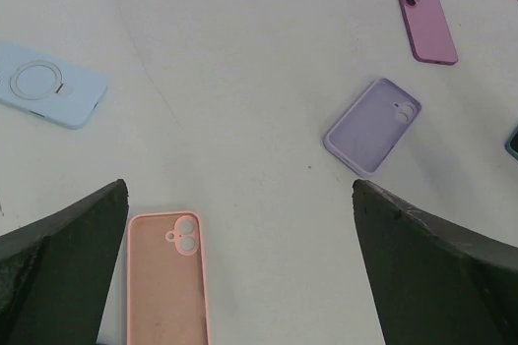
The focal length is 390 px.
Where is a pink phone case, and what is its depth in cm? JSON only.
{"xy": [422, 13], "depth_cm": 62.0}
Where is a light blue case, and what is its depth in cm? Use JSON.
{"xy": [16, 76], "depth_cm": 44.7}
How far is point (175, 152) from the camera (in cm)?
44.3
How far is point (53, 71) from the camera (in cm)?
45.7
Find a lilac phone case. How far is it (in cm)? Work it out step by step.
Location: (361, 140)
Edge pixels: (350, 108), (395, 143)
Apparent size = sqrt((395 - 350)^2 + (143 - 108)^2) = 57 px
Real size ≈ 7.3 cm
Distance from the camera = focal length * real size / apparent size = 390 * 7.3 / 57 = 49.9 cm
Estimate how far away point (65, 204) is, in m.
0.397
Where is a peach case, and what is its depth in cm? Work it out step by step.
Location: (166, 295)
Edge pixels: (127, 294), (206, 294)
Apparent size = 206 - 127 = 79 px
Real size ≈ 7.6 cm
Distance from the camera = focal length * real size / apparent size = 390 * 7.6 / 79 = 37.5 cm
